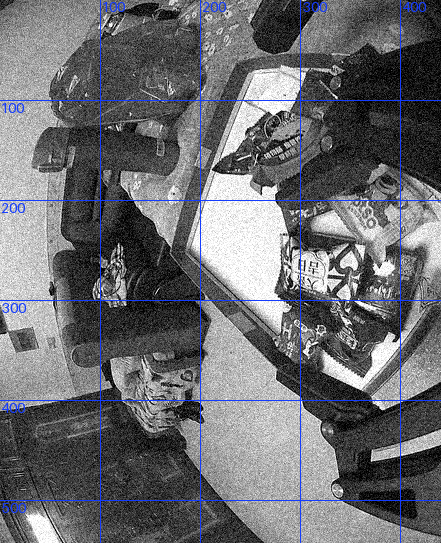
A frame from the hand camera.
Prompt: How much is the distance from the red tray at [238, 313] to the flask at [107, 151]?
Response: Roughly 27.8 cm

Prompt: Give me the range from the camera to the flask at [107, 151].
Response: Roughly 27.2 cm

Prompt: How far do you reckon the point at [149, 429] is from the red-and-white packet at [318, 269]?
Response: Roughly 243.2 cm

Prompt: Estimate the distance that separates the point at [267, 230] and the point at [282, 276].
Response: Roughly 5.3 cm

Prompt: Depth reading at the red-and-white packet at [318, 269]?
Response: Roughly 13.2 cm

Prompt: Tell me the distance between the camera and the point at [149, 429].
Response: Roughly 185.0 cm

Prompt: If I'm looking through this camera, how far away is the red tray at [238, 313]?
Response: Roughly 22.3 cm

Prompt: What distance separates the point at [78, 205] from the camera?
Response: Roughly 130.8 cm

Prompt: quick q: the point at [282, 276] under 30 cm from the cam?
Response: Yep

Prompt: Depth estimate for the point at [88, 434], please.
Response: Roughly 199.5 cm

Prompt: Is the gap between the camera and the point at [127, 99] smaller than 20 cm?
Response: Nope

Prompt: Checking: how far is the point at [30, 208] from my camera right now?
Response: Roughly 125.8 cm

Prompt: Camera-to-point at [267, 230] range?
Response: Roughly 21.2 cm

